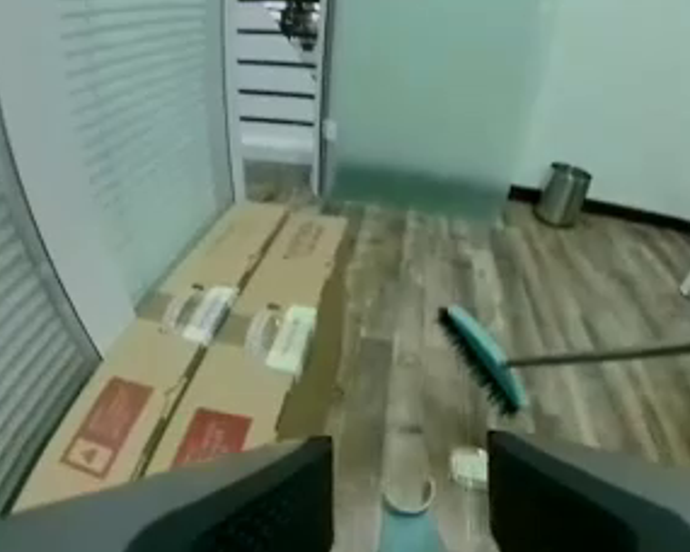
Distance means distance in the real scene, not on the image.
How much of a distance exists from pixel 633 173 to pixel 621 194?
0.148 meters

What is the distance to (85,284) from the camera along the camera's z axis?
0.414 m

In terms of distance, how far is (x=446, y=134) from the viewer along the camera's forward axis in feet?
4.891

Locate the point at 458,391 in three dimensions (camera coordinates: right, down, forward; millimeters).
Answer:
(305, 321, 943)

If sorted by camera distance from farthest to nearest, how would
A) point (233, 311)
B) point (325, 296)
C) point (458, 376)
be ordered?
point (458, 376)
point (325, 296)
point (233, 311)

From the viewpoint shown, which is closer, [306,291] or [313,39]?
[306,291]

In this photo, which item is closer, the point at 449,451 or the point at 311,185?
the point at 449,451

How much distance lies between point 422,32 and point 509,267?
1.045 metres

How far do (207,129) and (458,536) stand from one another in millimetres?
992

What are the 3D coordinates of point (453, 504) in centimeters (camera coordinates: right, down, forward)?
(22.2, 50.9, 70.5)

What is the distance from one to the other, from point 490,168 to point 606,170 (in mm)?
785

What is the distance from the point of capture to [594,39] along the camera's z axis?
1.257 m

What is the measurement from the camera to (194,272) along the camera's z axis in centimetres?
60.0

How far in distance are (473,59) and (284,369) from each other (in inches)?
56.47

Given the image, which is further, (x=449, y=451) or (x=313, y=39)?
(x=313, y=39)

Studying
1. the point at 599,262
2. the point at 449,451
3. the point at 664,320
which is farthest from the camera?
the point at 599,262

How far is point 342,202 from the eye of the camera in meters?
1.773

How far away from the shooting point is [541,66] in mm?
1229

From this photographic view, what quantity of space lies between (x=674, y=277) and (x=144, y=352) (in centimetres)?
208.8

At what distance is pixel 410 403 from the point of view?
916mm

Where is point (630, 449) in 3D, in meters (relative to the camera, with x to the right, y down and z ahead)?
(0.752, 0.490, 0.752)

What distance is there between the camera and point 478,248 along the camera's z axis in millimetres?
1502

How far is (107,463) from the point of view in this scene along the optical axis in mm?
346
